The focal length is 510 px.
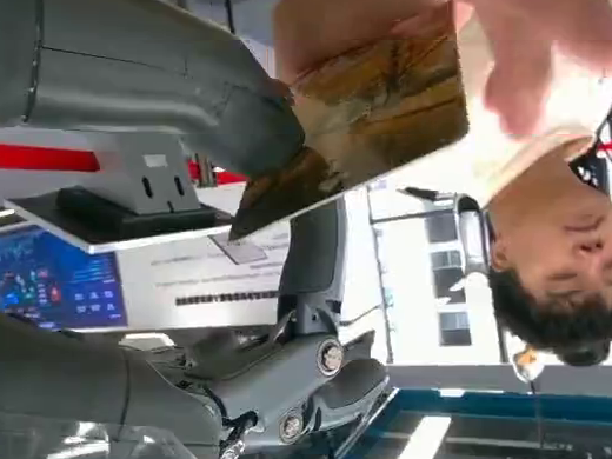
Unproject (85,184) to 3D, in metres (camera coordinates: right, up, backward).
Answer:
(-0.516, 0.106, -1.166)

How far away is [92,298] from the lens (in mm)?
6366

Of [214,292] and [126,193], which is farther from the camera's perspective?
[214,292]

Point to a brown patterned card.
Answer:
(368,111)

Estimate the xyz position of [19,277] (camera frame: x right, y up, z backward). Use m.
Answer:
(-3.838, -0.638, -6.569)

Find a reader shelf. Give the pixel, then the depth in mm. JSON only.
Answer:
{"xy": [121, 212], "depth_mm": 1072}

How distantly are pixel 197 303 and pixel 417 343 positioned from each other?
8.479ft

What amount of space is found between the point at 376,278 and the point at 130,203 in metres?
4.990

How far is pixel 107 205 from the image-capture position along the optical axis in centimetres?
109.8

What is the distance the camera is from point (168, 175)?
1.197 meters

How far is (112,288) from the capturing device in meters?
6.293

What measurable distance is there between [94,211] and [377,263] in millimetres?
5043

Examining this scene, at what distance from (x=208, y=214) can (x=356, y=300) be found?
4.369 meters

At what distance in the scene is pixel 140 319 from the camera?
6.290m

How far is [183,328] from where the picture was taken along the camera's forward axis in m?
6.078

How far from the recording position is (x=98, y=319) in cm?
638.0

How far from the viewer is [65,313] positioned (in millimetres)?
6475

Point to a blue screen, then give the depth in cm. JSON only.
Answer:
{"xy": [44, 275], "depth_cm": 648.8}

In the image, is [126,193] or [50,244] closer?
[126,193]
